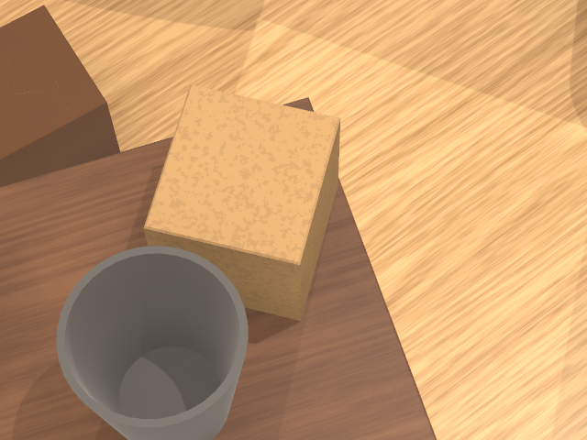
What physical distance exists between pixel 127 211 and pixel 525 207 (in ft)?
0.64

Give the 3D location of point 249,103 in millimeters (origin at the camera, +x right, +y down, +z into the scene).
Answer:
(-17, -46, 582)

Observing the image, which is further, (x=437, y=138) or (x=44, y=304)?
(x=437, y=138)

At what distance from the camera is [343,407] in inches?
23.53

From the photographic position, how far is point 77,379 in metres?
0.53

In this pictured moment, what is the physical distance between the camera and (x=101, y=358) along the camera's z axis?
571 mm

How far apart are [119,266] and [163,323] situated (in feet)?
0.17

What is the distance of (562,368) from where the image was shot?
67.3cm

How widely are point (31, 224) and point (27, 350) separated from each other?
0.06 meters

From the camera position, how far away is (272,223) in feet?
1.84

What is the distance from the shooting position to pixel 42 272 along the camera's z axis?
2.043 ft

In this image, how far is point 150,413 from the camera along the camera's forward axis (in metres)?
0.59

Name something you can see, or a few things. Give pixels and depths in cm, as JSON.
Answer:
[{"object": "box", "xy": [249, 193], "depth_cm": 56.7}]

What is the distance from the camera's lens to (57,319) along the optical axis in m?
0.61

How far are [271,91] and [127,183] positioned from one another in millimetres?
122

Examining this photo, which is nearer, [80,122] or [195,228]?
[195,228]

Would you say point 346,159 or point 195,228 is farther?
point 346,159

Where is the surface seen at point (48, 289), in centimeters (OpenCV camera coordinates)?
(-10.3, 2.9, 62.0)
